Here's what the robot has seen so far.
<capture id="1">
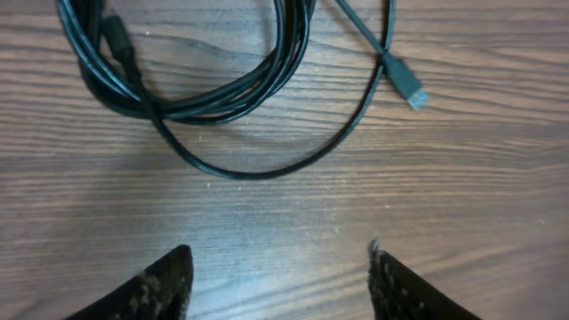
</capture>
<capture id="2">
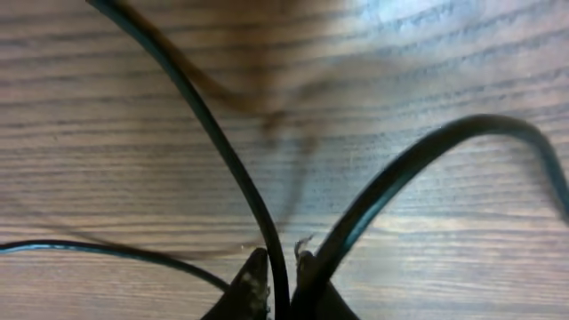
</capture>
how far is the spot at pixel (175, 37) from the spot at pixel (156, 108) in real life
Just about 0.028 meters.
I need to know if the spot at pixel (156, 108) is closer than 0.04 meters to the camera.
No.
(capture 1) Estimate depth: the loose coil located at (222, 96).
The camera is 0.165 meters from the loose coil located at (222, 96).
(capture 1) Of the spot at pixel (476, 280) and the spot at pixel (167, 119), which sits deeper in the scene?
The spot at pixel (476, 280) is the farther one.
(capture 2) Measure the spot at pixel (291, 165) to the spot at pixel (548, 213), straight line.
About 0.110 meters, straight-line.
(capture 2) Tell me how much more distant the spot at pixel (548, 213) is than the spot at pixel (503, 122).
The spot at pixel (548, 213) sits 0.022 meters further back.
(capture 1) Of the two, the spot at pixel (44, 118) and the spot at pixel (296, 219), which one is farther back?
The spot at pixel (296, 219) is deeper.
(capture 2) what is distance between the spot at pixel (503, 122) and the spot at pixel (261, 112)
~0.083 meters
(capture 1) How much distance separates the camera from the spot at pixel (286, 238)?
The spot at pixel (286, 238) sits about 0.208 meters away.
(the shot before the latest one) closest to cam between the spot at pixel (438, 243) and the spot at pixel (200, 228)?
The spot at pixel (200, 228) is in front.
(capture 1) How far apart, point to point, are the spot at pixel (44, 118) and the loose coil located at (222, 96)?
Looks like 0.099 meters.
